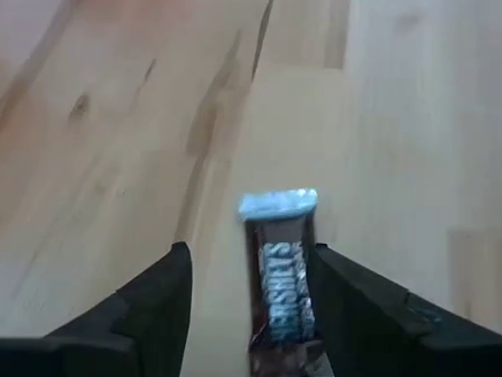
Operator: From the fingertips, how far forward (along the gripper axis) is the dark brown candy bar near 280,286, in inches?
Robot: Roughly 0.7 in.
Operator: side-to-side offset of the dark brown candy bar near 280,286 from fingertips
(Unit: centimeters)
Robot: Right: 1.3 cm.
